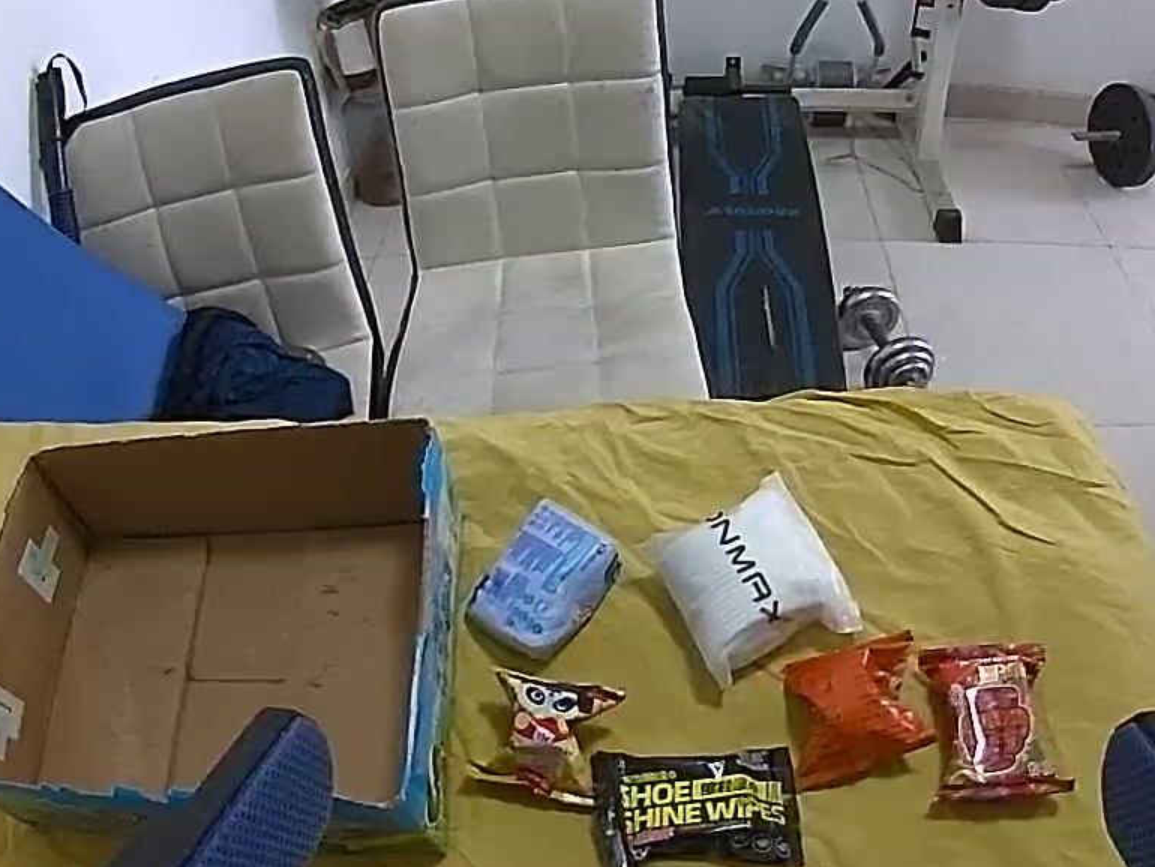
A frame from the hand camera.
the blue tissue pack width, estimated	3 inches
